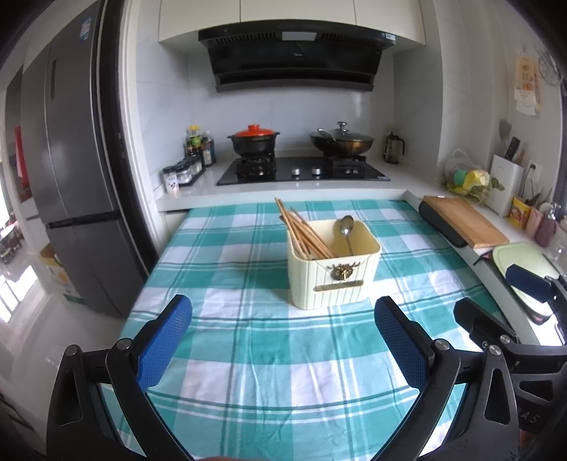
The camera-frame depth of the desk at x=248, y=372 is 30.0 centimeters.
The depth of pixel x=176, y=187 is 82.8 centimeters.
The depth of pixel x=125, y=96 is 49.7 centimeters.
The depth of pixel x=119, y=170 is 63.6 centimeters.
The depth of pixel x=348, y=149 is 89.4 centimeters.
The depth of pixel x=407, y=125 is 99.3 centimeters.
